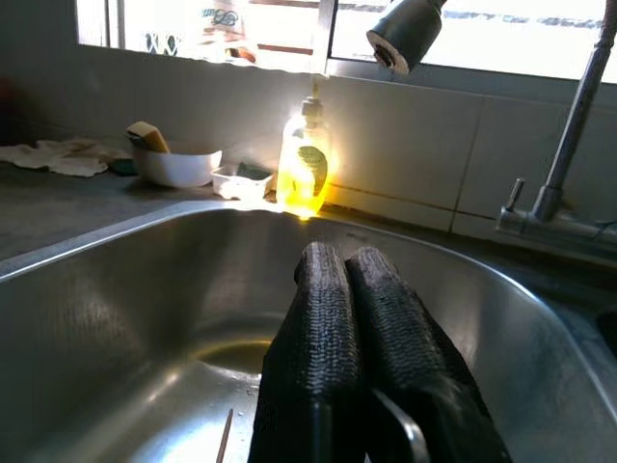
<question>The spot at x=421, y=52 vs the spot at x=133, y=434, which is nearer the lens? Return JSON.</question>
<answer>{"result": "spot at x=421, y=52"}</answer>
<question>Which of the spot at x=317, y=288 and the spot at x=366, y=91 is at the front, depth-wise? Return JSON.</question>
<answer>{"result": "spot at x=317, y=288"}</answer>
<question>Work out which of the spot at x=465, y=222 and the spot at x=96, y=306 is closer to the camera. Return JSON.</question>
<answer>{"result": "spot at x=96, y=306"}</answer>
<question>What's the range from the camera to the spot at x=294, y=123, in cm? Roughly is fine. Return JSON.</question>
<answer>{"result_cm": 54}</answer>
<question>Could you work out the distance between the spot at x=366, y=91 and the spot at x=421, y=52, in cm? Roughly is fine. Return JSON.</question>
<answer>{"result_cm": 24}</answer>
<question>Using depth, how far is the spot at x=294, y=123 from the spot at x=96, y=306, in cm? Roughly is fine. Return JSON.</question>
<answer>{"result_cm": 33}</answer>
